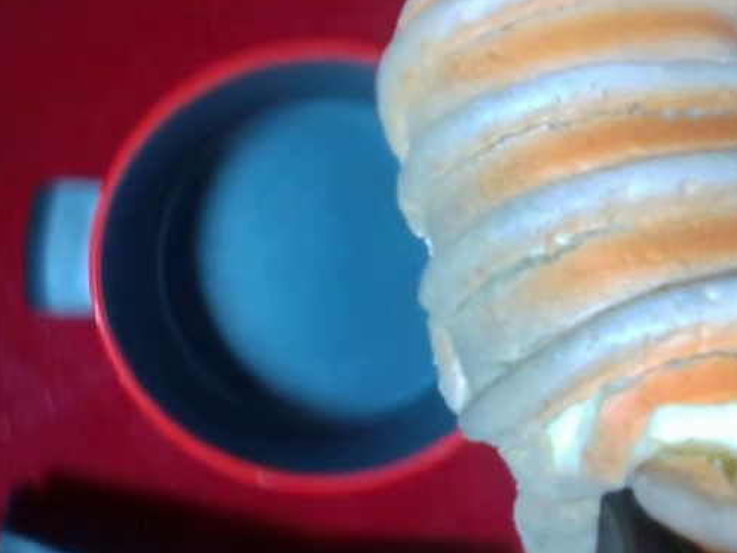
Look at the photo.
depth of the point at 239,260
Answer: 0.35 metres
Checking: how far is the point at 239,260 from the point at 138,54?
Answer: 0.09 metres
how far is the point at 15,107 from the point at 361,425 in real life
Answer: 0.18 metres
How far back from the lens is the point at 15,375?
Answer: 0.35 metres
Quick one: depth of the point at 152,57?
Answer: 0.35 metres
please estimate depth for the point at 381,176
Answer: 0.35 metres
